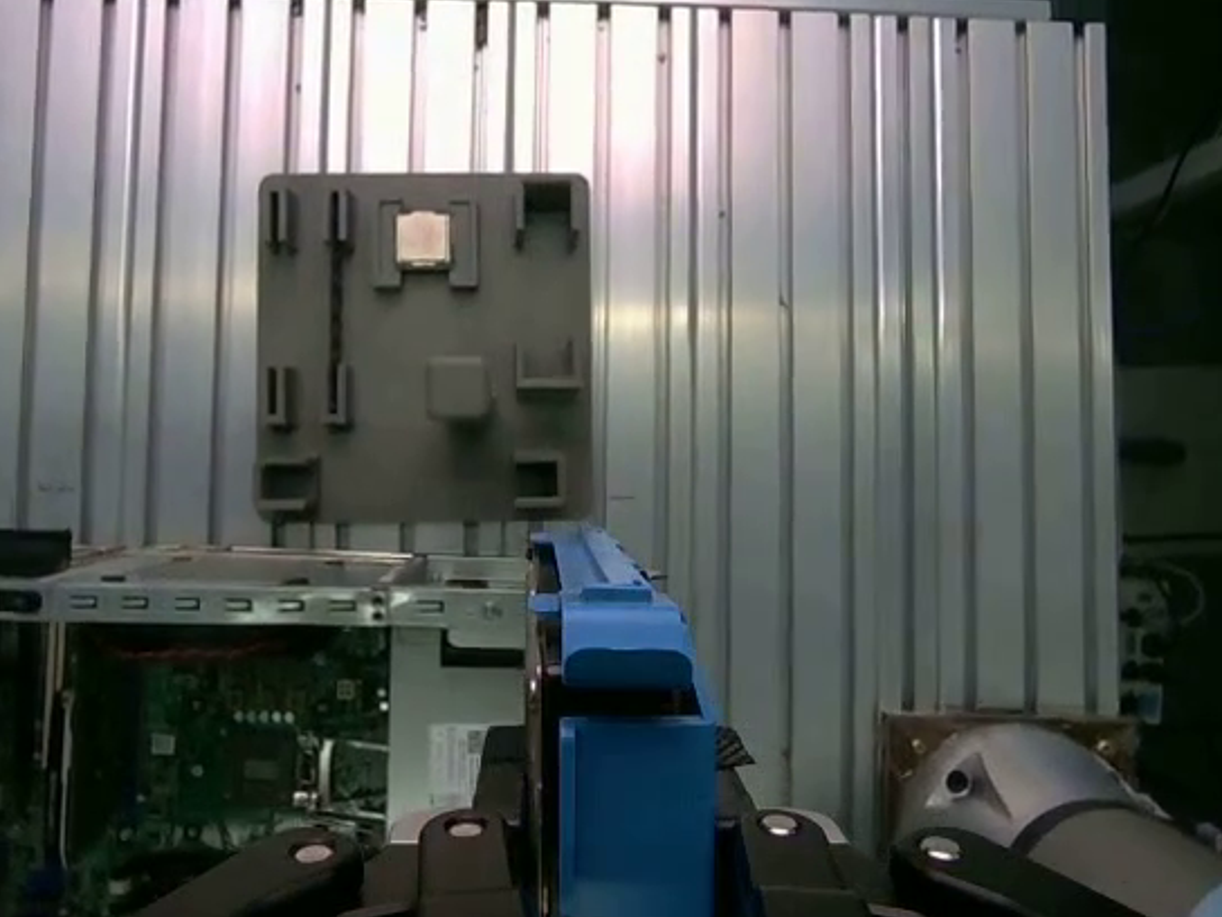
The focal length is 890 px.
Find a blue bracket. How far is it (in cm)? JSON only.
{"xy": [634, 774], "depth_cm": 11.8}
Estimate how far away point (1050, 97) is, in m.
0.588
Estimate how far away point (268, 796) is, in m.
0.527
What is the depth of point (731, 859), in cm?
11.7
